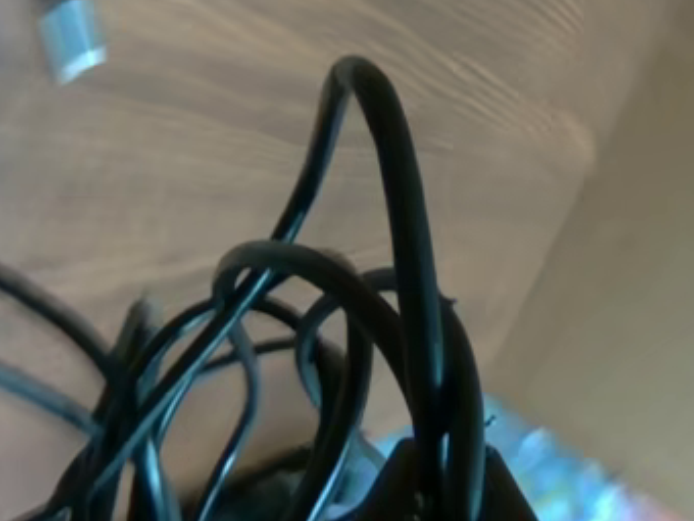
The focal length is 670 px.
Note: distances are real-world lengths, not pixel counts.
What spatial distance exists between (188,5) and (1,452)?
0.233m

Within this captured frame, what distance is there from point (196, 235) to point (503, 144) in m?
0.362

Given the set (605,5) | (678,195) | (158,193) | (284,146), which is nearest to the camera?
(158,193)

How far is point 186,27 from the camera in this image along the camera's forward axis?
30.7 centimetres

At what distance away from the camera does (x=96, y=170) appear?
1.018ft

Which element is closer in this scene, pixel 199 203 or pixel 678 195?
pixel 199 203

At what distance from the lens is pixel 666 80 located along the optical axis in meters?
0.854

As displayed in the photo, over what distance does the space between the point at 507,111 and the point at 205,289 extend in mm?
339

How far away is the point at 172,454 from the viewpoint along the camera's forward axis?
1.530 feet

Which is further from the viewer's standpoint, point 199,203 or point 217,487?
point 217,487

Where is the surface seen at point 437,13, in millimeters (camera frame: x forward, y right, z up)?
(443, 62, 169)

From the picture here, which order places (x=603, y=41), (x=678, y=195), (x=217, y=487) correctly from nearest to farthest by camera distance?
(x=217, y=487), (x=603, y=41), (x=678, y=195)

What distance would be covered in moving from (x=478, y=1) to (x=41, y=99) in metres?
0.318

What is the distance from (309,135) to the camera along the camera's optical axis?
40.8 cm

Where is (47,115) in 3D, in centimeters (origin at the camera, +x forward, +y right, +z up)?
(28.1, -11.6, 5.8)

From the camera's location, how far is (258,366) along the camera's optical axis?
1.574ft

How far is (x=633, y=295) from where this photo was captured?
89.9cm

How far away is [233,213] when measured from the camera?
0.393m

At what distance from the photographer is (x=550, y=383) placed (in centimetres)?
98.5

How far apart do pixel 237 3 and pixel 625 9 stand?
56.6cm

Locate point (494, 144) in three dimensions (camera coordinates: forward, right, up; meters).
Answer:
(0.619, 0.142, 0.111)

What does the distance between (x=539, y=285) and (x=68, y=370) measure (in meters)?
0.755

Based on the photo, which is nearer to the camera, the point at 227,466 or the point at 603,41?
the point at 227,466
